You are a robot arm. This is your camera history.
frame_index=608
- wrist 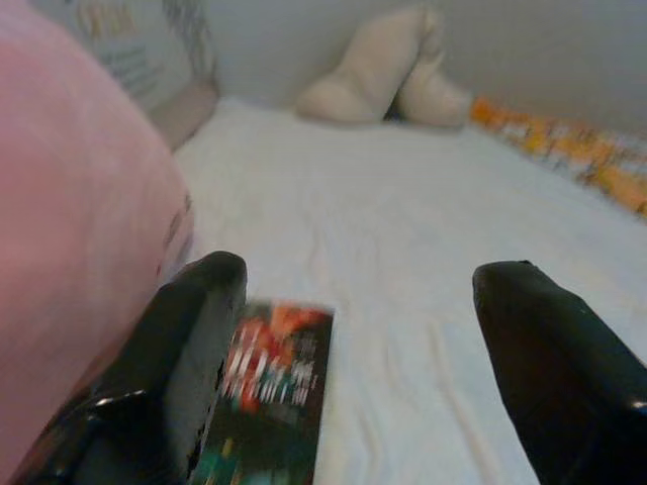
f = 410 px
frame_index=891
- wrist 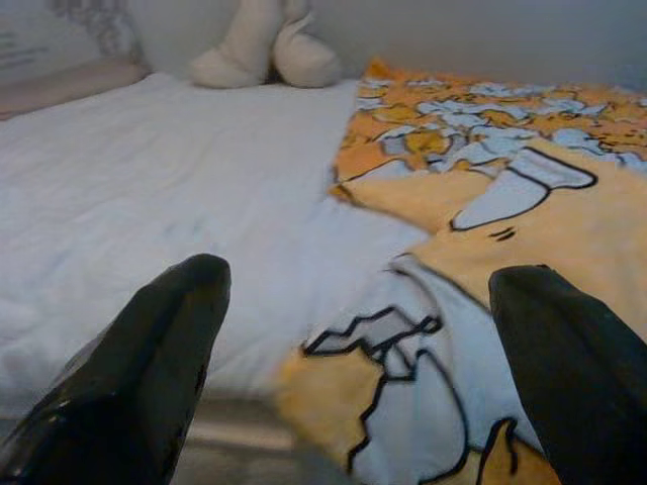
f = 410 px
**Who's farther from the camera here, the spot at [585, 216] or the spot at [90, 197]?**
Farther: the spot at [90, 197]

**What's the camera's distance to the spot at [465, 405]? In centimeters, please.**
I'd estimate 31.4 centimeters.

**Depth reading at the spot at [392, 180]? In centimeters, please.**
58.4 centimeters.

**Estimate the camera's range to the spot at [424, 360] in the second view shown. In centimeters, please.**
Approximately 32.8 centimeters.

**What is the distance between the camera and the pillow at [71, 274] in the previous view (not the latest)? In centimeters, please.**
Close to 21.2 centimeters.

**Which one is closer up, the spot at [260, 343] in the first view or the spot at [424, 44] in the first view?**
The spot at [260, 343] in the first view is nearer.

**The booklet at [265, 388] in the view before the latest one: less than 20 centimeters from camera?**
No.

